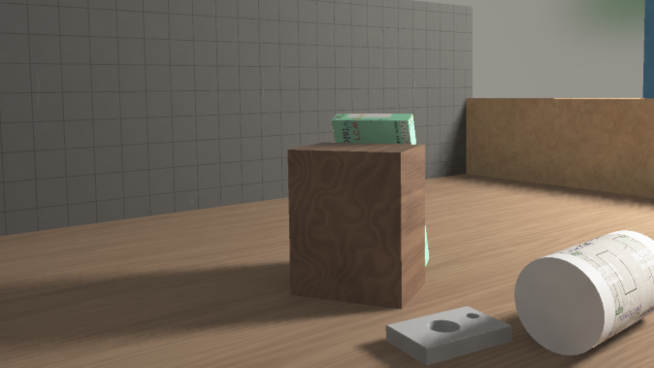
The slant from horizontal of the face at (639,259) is 47°.
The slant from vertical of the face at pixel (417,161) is 0°.
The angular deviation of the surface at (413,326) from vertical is 90°.
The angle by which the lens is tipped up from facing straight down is 81°.
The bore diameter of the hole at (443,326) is 24 millimetres.
